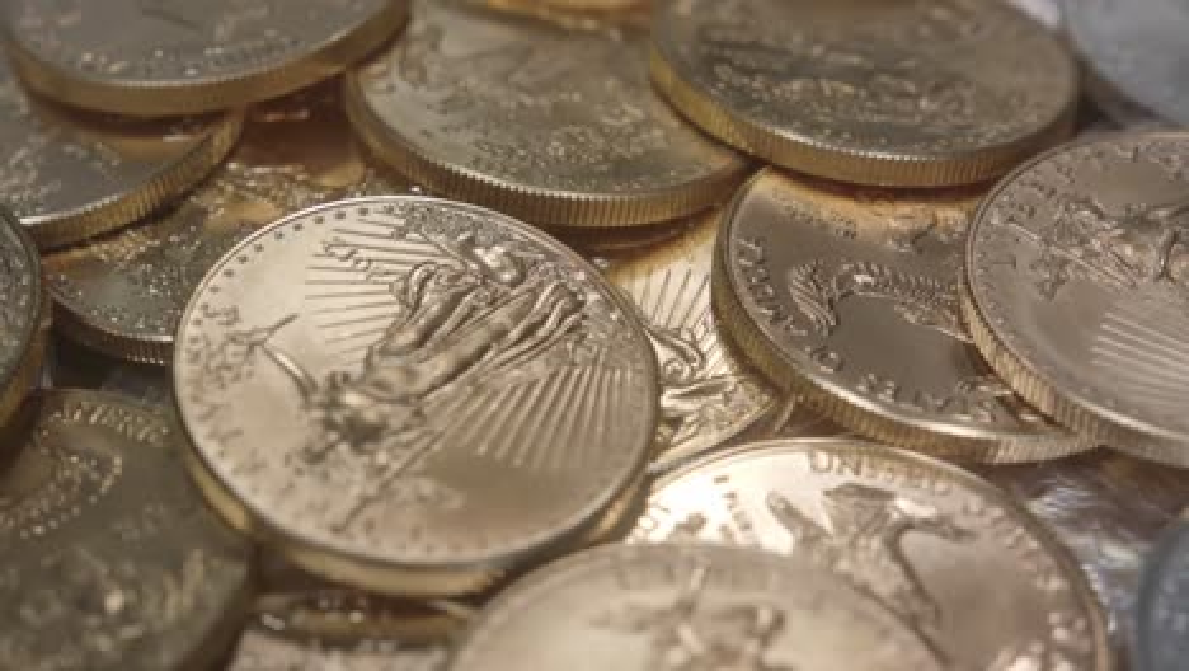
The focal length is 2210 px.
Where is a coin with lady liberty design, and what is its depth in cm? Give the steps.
Pixel: (412, 395)
Edges: (179, 364), (651, 425)
Span in the image = √((651 − 179)² + (425 − 364)²) = 476 px
Actual span ≈ 3.2 cm
Depth = focal length × actual span ÷ span in the image = 2210 × 3.2 ÷ 476 = 14.9 cm
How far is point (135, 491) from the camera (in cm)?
14.7
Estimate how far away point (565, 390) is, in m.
0.15
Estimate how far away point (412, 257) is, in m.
0.16
